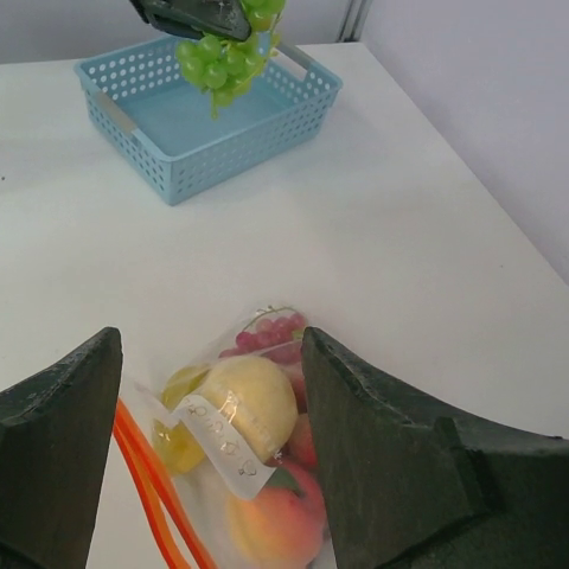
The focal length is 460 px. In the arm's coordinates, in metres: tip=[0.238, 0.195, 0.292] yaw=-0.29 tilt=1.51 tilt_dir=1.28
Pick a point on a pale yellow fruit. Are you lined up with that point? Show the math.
Pale yellow fruit: pixel (249, 388)
Where the gripper would land if it went straight down: (184, 502)
Gap right in the image ~ 0.041 m
Gap up in the image ~ 0.057 m
Image right, in the arm's axes = (cos(yaw), sin(yaw)) = (cos(-0.29), sin(-0.29)) = (0.958, -0.286)
Image up, in the arm's axes = (-sin(yaw), cos(yaw)) = (0.286, 0.958)
Move = gap right * image right + gap up * image up = 0.041 * (0.958, -0.286) + 0.057 * (0.286, 0.958) = (0.056, 0.043) m
Goal = tip + move = (0.238, 0.195) + (0.056, 0.043) = (0.294, 0.238) m
Length of the move = sqrt(0.056**2 + 0.043**2) = 0.071 m
Lined up (within 0.02 m)? 0.071 >= 0.02, so no
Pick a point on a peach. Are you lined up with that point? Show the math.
Peach: pixel (275, 528)
Where the gripper would land if it went straight down: (184, 502)
Gap right in the image ~ 0.062 m
Gap up in the image ~ -0.027 m
Image right, in the arm's axes = (cos(yaw), sin(yaw)) = (cos(-0.29), sin(-0.29)) = (0.958, -0.286)
Image up, in the arm's axes = (-sin(yaw), cos(yaw)) = (0.286, 0.958)
Move = gap right * image right + gap up * image up = 0.062 * (0.958, -0.286) + (-0.027) * (0.286, 0.958) = (0.052, -0.044) m
Goal = tip + move = (0.238, 0.195) + (0.052, -0.044) = (0.290, 0.151) m
Length of the move = sqrt(0.052**2 + (-0.044)**2) = 0.068 m
Lined up (within 0.02 m)? 0.068 >= 0.02, so no
